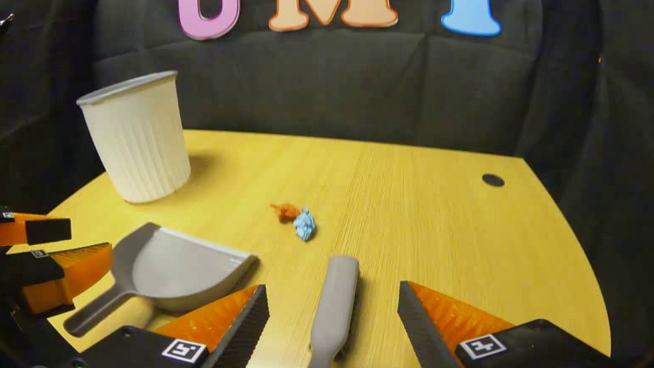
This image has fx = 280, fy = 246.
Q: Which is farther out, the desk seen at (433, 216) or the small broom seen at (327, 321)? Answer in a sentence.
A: Between the desk seen at (433, 216) and the small broom seen at (327, 321), the greater distance from the camera belongs to the desk.
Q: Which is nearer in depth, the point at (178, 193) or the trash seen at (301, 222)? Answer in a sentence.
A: Between the point at (178, 193) and the trash seen at (301, 222), the lens is nearest to the trash seen at (301, 222).
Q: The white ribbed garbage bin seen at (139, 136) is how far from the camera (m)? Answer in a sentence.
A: The estimated depth of the white ribbed garbage bin seen at (139, 136) from the camera is 0.402 m.
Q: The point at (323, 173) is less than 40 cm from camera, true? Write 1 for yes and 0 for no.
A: 0
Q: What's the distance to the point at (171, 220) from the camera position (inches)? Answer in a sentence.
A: Along the camera's viewing axis, the point at (171, 220) is 17.5 in out.
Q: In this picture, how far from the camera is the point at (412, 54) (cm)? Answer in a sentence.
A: From where the picture was taken, the point at (412, 54) is about 56.8 cm away.
